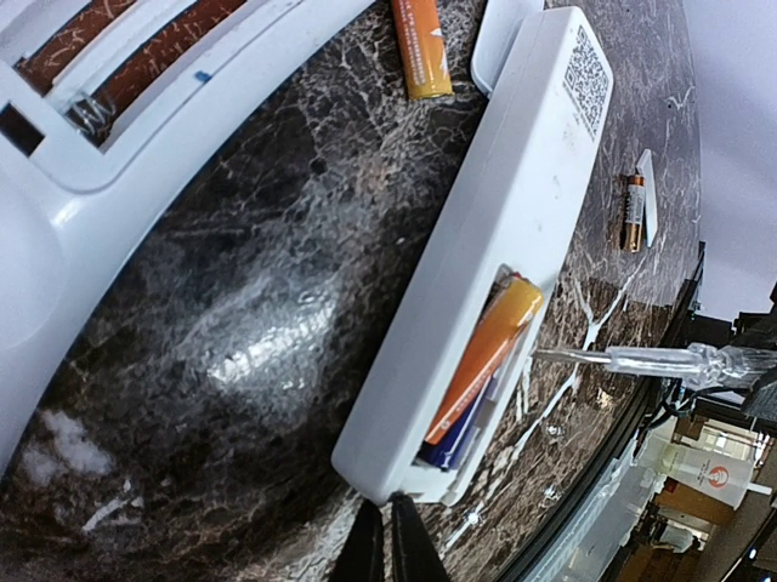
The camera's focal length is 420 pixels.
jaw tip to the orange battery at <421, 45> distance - 11.0 cm
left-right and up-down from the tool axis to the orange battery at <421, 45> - 0.7 cm to the right / 10.4 cm up
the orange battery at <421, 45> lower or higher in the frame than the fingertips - higher
